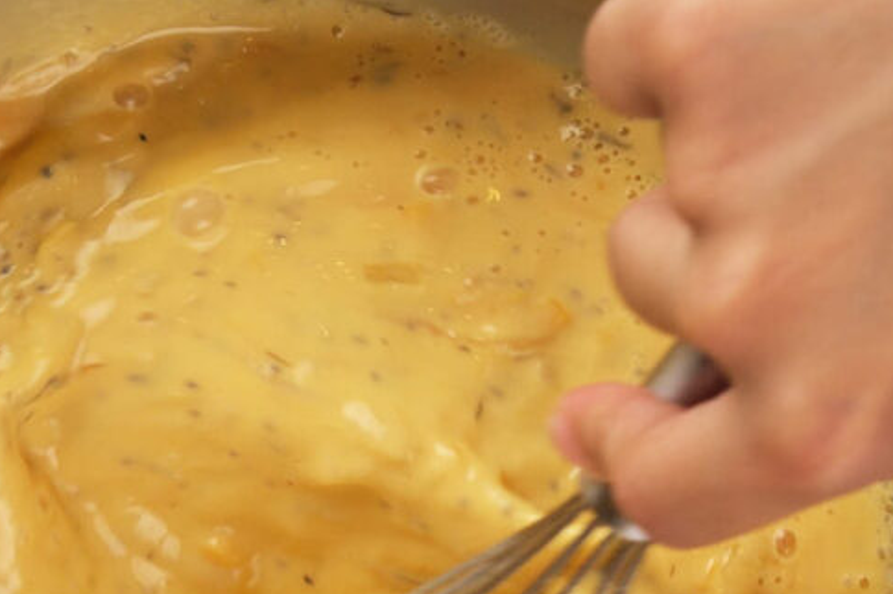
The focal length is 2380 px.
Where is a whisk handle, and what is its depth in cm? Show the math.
Position in the image: (676, 390)
Opposite edges: (606, 521), (700, 351)
Size in pixels = sqrt((700 - 606)^2 + (521 - 351)^2) = 194 px
True size: about 2.8 cm
Distance from the camera = focal length * true size / size in pixels = 2380 * 2.8 / 194 = 34.4 cm
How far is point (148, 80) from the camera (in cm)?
45.1
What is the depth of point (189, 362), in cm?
45.3
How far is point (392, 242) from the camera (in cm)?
45.8
